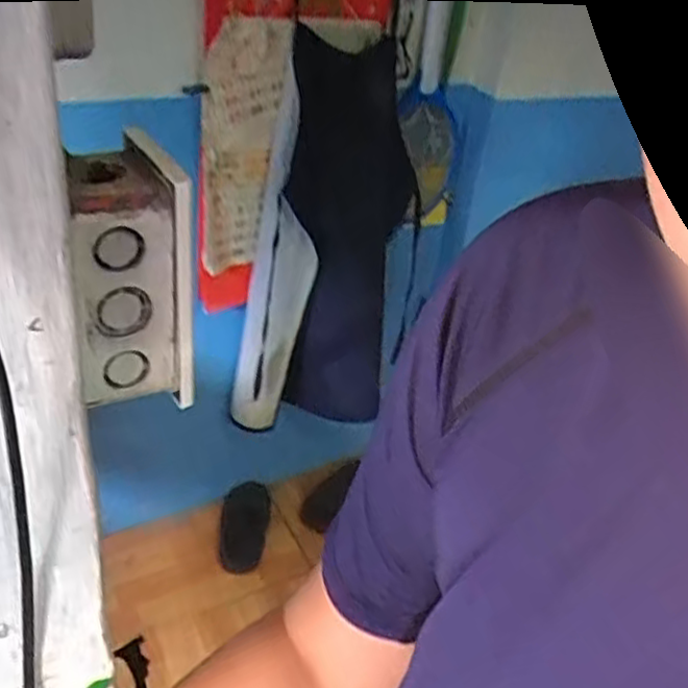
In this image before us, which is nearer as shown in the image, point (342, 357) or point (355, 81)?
point (355, 81)

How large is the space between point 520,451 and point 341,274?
1.293 metres

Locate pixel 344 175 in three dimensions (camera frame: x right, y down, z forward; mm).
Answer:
(1, -327, 1427)

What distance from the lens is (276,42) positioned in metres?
1.246

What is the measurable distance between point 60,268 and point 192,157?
100.8 centimetres

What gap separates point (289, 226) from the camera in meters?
1.398

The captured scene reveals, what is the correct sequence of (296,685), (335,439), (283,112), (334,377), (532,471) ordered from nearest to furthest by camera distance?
(532,471) < (296,685) < (283,112) < (334,377) < (335,439)

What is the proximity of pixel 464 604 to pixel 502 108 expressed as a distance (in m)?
1.393

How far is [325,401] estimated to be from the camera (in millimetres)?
1635

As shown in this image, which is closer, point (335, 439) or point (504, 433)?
point (504, 433)

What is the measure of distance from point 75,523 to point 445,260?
1.399 meters

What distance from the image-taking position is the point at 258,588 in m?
1.606

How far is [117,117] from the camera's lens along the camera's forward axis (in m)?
0.963

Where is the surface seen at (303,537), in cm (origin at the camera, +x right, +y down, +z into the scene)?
(-9.4, 45.1, 171.4)

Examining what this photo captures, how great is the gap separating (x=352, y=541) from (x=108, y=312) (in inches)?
6.40

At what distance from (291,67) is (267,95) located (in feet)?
0.208

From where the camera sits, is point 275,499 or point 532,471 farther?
point 275,499

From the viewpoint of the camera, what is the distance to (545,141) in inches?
58.65

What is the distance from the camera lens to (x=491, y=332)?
0.262 metres

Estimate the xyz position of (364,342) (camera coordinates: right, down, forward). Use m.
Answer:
(0.045, -0.003, 1.612)

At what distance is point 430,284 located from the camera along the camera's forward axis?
5.408ft

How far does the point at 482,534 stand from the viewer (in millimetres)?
248

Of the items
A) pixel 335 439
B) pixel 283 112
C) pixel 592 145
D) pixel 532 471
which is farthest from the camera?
pixel 335 439
